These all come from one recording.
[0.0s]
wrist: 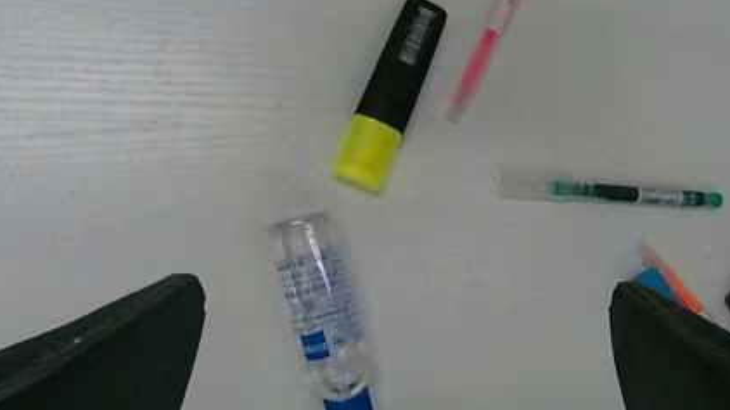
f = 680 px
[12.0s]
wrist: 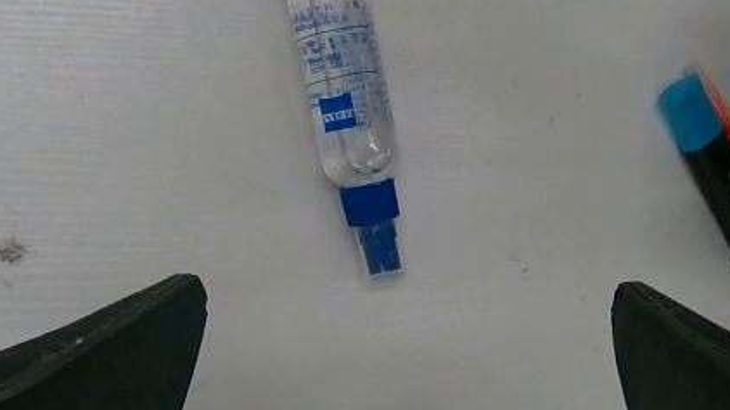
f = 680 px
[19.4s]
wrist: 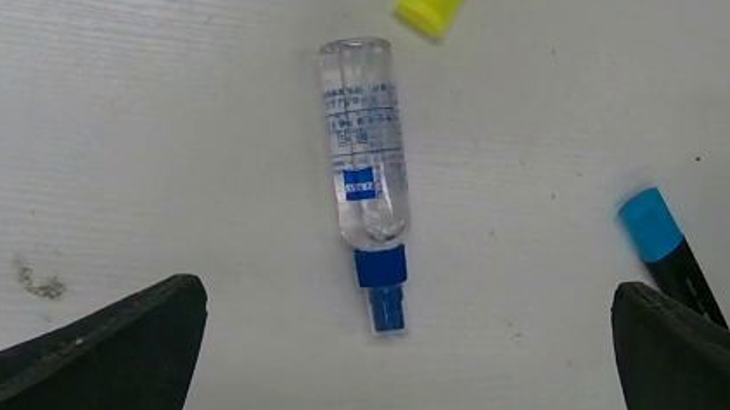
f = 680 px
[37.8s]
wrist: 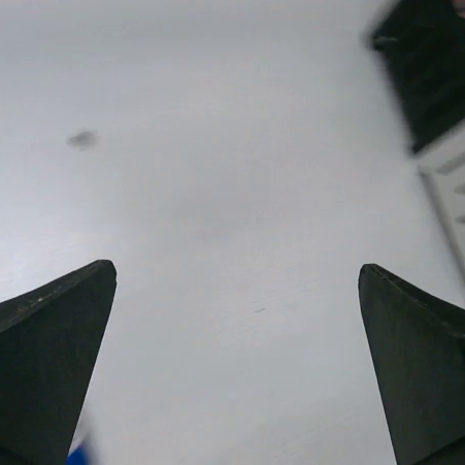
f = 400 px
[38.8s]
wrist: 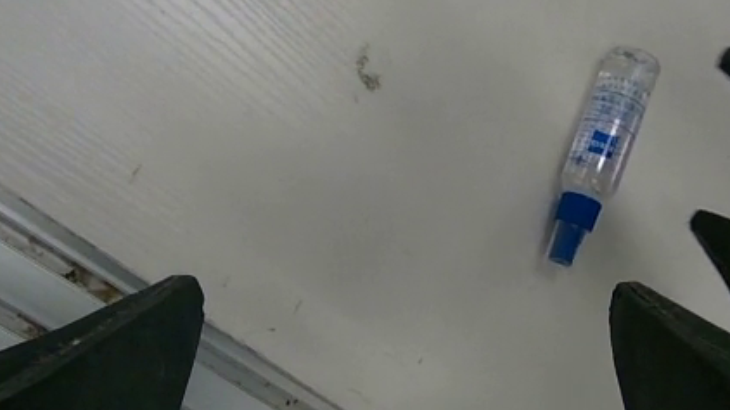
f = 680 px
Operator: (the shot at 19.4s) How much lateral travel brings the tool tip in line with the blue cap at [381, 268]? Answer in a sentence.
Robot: The lateral shift required before the jaws line up with the blue cap at [381, 268] is 1.6 cm to the left.
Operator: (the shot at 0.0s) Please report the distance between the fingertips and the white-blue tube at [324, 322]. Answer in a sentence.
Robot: The distance separating the white-blue tube at [324, 322] from the fingertips is 17.6 cm.
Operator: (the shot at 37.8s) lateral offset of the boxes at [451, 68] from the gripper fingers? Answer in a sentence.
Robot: I need to move sideways to line up with the boxes at [451, 68], and the move is 21.8 cm to the right.
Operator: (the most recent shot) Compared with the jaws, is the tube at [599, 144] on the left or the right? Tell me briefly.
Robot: Measured against the claw, the tube at [599, 144] lies right.
